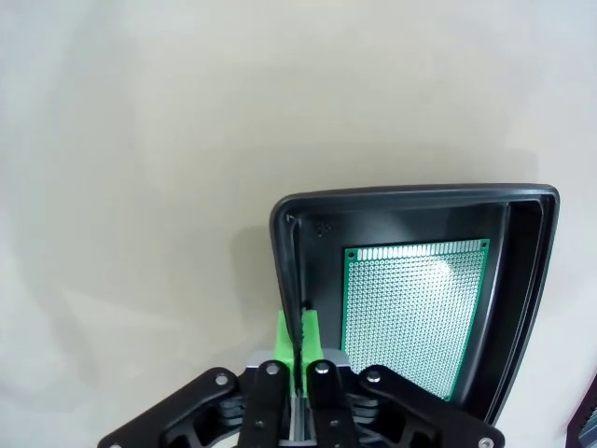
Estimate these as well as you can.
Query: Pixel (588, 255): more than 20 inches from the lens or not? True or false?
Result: false
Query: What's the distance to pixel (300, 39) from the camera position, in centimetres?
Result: 12.4 centimetres
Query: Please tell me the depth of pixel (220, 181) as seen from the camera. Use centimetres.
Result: 13.9 centimetres
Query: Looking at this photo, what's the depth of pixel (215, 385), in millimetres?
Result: 95 millimetres
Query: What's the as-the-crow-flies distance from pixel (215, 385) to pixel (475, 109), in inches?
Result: 6.3 inches
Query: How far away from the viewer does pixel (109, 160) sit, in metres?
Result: 0.130 metres
